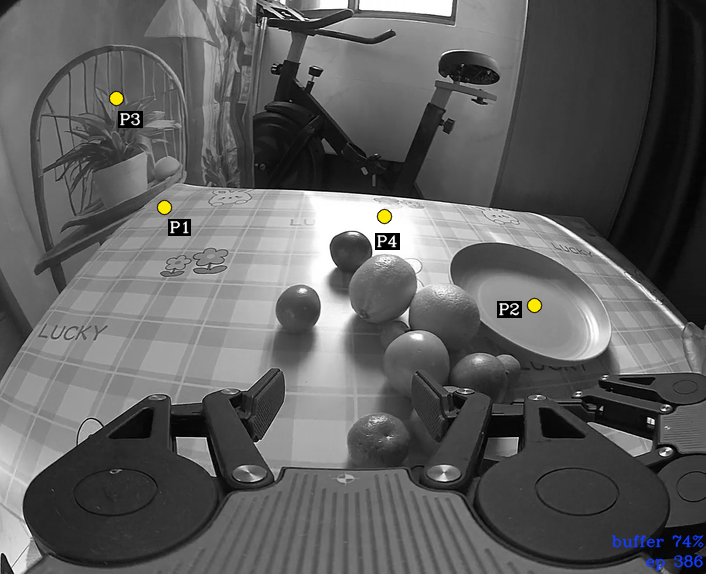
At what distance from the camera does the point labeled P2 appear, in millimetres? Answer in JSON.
{"result_mm": 315}

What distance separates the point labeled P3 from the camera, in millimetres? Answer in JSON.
{"result_mm": 422}

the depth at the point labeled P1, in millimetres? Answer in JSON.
{"result_mm": 451}

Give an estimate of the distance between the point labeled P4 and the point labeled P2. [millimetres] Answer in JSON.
{"result_mm": 248}

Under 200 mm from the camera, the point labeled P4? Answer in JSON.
{"result": false}

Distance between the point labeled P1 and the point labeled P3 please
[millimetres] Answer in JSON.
{"result_mm": 278}

